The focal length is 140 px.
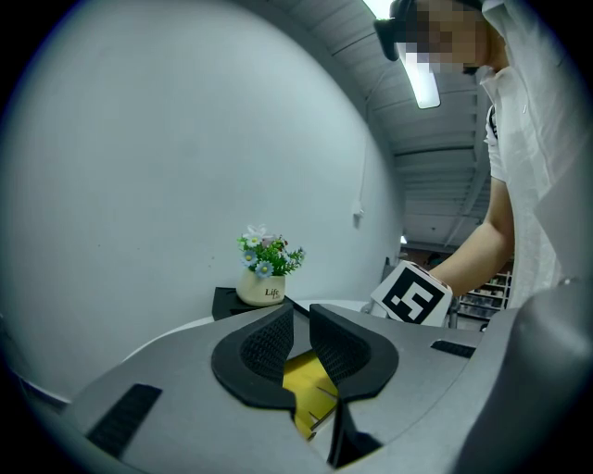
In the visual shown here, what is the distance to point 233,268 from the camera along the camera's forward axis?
407 mm

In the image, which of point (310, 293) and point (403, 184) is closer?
point (310, 293)

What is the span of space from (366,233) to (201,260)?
3.565ft

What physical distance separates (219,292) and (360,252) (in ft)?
3.208

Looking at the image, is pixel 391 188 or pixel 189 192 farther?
pixel 391 188

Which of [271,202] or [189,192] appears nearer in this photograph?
[189,192]

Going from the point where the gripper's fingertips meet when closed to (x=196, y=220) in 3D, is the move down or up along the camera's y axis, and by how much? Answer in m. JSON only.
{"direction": "up", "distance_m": 0.097}

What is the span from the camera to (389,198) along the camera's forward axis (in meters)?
1.445

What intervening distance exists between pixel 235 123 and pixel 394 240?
2.166m

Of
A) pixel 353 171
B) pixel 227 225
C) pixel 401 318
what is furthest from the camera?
pixel 353 171

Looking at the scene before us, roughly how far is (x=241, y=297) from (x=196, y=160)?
385 mm

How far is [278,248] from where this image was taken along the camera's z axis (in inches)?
13.01

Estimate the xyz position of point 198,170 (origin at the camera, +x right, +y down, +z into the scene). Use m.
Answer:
(-0.276, -0.183, 0.318)

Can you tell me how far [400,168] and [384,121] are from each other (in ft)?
2.311

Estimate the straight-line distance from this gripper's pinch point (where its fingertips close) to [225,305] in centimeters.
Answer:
25.1

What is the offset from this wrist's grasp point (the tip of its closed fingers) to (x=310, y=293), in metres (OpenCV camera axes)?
(0.053, 0.231, 0.567)

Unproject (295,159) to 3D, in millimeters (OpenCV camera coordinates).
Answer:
(-15, -318, 531)

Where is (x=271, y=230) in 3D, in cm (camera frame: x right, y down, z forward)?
(-9.6, -2.1, 49.6)

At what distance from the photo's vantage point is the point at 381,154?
121.5 cm

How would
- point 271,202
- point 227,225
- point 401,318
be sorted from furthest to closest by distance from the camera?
point 271,202 > point 227,225 > point 401,318

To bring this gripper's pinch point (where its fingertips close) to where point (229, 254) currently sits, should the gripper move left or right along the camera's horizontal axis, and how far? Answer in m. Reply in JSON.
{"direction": "left", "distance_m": 0.219}

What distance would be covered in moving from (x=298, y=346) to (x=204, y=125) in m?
0.606

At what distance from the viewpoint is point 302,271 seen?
2.039ft

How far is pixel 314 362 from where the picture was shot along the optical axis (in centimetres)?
22.9

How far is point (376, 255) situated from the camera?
129.1cm

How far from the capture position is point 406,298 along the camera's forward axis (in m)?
0.124

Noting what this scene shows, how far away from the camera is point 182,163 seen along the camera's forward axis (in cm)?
28.7
